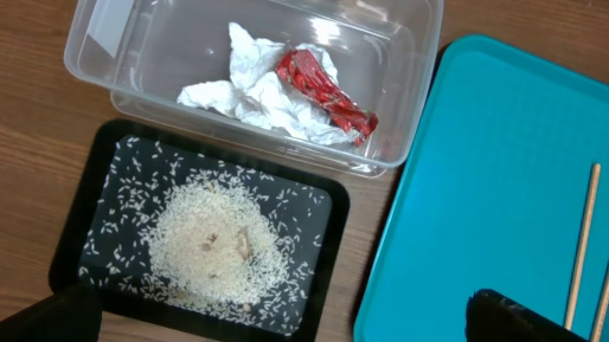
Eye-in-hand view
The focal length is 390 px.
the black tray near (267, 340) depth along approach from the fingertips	222mm
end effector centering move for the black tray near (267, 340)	20mm left; 280mm down
